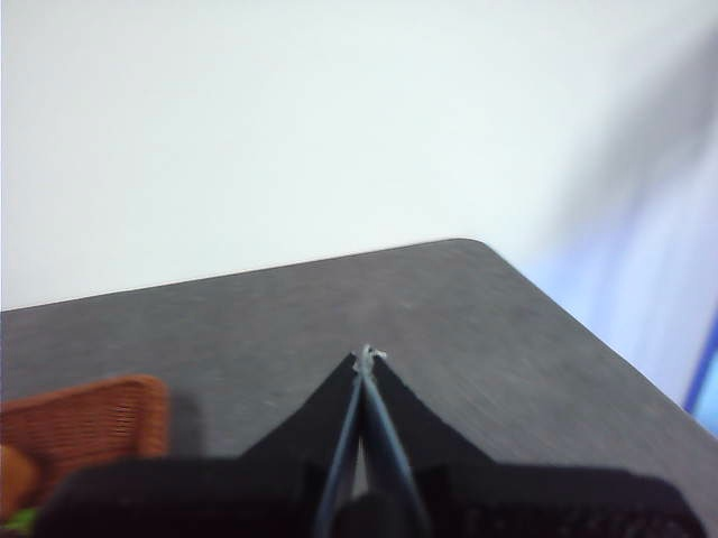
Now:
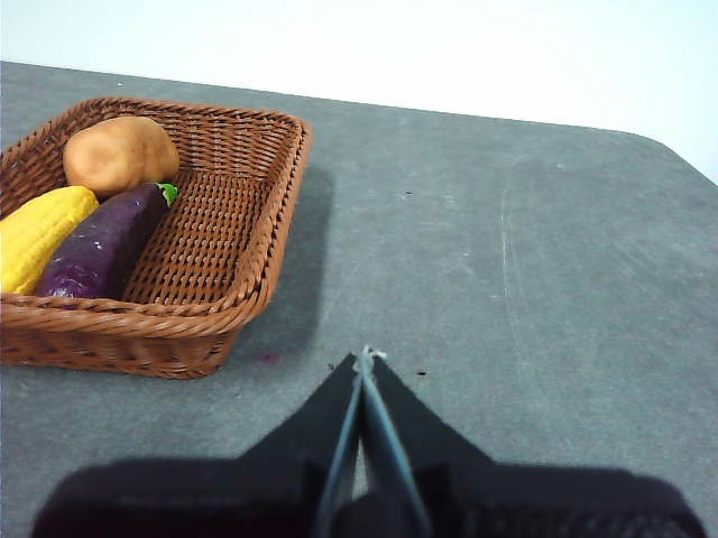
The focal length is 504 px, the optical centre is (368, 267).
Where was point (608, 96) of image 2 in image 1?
[429, 219]
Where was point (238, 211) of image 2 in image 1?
hidden
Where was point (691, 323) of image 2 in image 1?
hidden
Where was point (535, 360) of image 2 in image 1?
out of view
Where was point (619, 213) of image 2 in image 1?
[463, 351]
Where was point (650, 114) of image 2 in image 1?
[466, 223]
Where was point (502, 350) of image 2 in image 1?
out of view
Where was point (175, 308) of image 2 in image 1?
out of view
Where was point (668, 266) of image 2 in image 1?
[510, 405]
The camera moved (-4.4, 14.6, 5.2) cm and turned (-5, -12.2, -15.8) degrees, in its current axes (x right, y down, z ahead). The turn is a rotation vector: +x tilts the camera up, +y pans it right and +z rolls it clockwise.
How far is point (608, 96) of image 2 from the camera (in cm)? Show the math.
Match in image 1: (429, 219)
Lens distortion: small
Without the rotation = (429, 219) rotated by (5, 12.2, 15.8) degrees = (561, 206)
Shift in y = 206 - 96 = 110 px
Pixels from centre = 206 - 267 = -61 px
Depth = (focal length * move down - pixels from centre * move ahead) / shift = (504 * 14.6 - (-61) * 5.2) / 110 = (7358.4 - (-317.2)) / 110 = 7675.6 / 110 = 69.8 cm
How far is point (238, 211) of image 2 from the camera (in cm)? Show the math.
Match in image 1: hidden, so can't triangulate
Depth by eye: about 40.8 cm
